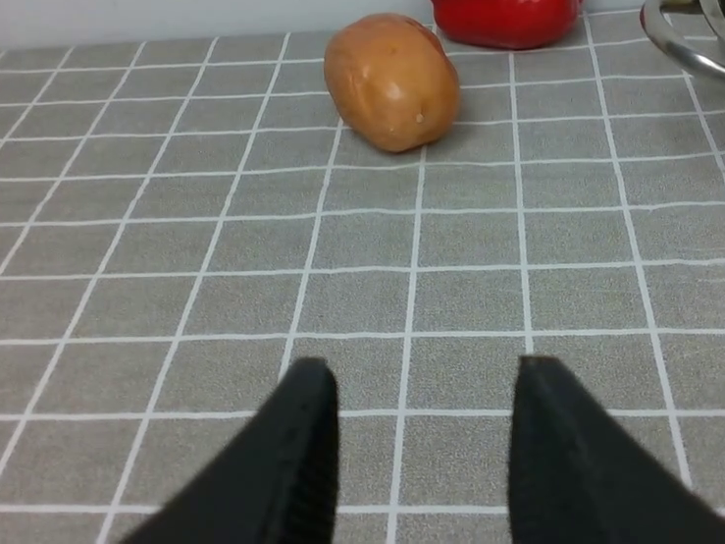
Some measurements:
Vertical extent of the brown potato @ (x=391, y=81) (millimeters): 55
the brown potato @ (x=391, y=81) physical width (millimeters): 60
